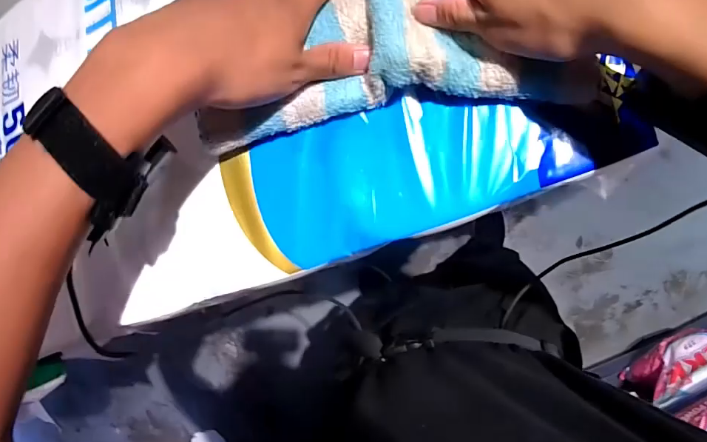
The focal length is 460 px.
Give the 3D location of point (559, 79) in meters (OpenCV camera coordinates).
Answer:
(0.117, -0.082, 0.234)

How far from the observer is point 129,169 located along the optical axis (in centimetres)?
19.0

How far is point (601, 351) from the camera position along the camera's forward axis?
129.9 cm

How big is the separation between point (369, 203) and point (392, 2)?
0.121 meters

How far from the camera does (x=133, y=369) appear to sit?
5.221 ft

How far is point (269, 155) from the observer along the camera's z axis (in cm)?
28.3

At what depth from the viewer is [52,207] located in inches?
5.87

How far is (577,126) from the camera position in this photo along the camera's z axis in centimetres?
25.6

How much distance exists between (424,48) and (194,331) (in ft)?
4.865

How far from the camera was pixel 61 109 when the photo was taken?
0.158 meters

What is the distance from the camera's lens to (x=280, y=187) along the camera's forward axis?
0.927 feet

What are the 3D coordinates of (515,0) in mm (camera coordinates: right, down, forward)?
(79, -110, 197)

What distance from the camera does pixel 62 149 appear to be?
0.548ft

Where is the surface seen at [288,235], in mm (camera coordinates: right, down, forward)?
(-41, 9, 283)
